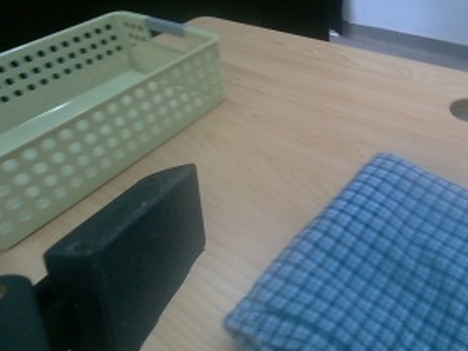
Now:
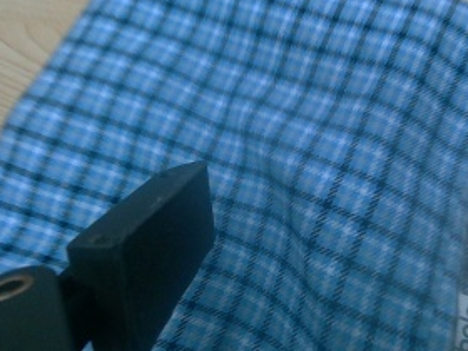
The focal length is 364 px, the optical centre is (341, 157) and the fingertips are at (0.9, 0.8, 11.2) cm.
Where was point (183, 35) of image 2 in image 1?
[399, 200]
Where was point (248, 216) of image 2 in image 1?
[419, 281]
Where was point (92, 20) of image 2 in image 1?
[362, 185]
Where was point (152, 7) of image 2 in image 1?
[388, 186]
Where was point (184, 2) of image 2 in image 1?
[401, 187]
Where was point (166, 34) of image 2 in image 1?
[392, 198]
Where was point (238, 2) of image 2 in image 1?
[425, 193]
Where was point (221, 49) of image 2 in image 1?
[414, 210]
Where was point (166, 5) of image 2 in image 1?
[393, 186]
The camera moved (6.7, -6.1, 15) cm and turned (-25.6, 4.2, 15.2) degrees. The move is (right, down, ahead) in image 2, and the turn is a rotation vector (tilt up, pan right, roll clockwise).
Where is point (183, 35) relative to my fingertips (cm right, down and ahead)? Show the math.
Same point in image 1: (399, 200)
Lens distortion: small
Without the rotation = (399, 200) rotated by (25.6, -4.2, -15.2) degrees = (361, 21)
Shift in x = 361 - 183 = 178 px
Pixels from centre = 361 - 341 = 20 px
Depth = (focal length * move right - pixels from centre * move ahead) / shift = (364 * 6.7 - 20 * 15) / 178 = (2438.8 - 300) / 178 = 2138.8 / 178 = 12.0 cm
Right of the camera = (x - centre x) * depth / focal length = (183 - 341) * 12.0 / 364 = -5.2 cm
Down from the camera = (y - centre y) * depth / focal length = (35 - 157) * 12.0 / 364 = -4.0 cm
From the fingertips = (right, down, depth) - fingertips = (-5.2, -4.0, 12.0) - (0.9, 0.8, 11.2) = (-6.1, -4.8, 0.8) cm
Would closing now pinch that exact spot? no
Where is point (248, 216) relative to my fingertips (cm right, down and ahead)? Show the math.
Same point in image 1: (419, 281)
Lens distortion: small
Without the rotation = (419, 281) rotated by (25.6, -4.2, -15.2) degrees = (396, 95)
Shift in x = 396 - 248 = 148 px
Pixels from centre = 396 - 341 = 55 px
Depth = (focal length * move right - pixels from centre * move ahead) / shift = (364 * 6.7 - 55 * 15) / 148 = (2438.8 - 825) / 148 = 1613.8 / 148 = 10.9 cm
Right of the camera = (x - centre x) * depth / focal length = (248 - 341) * 10.9 / 364 = -2.8 cm
Down from the camera = (y - centre y) * depth / focal length = (216 - 157) * 10.9 / 364 = 1.8 cm
From the fingertips = (right, down, depth) - fingertips = (-2.8, 1.8, 10.9) - (0.9, 0.8, 11.2) = (-3.7, 1.0, -0.3) cm
Would closing now pinch that exact spot? maybe
